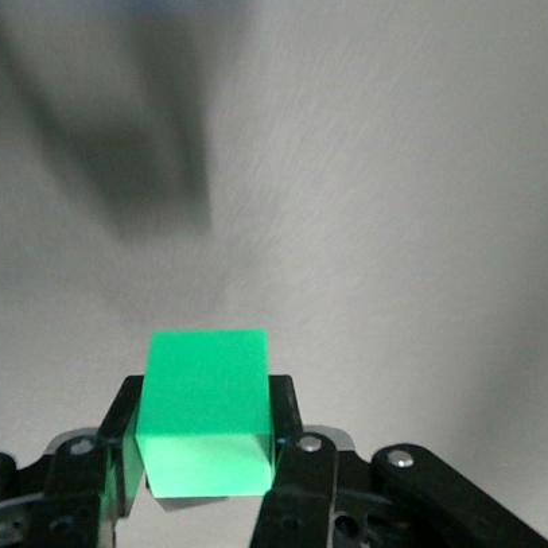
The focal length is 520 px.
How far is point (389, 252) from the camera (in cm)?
22.3
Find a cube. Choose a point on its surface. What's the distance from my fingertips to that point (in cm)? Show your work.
Where the fingertips would meet: pixel (209, 427), depth ≈ 16.4 cm
Cube: pixel (203, 426), depth ≈ 13.6 cm
Forward = object depth - fingertip depth = 13.6 - 16.4 = -2.8 cm
Right of the fingertips ≈ 0.0 cm
Down from the fingertips ≈ -1.1 cm
Total distance = sqrt(forward^2 + right^2 + down^2) = sqrt((-2.8)^2 + 0.0^2 + (-1.1)^2) = 3.0 cm
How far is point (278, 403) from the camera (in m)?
0.142
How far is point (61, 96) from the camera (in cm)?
16.2
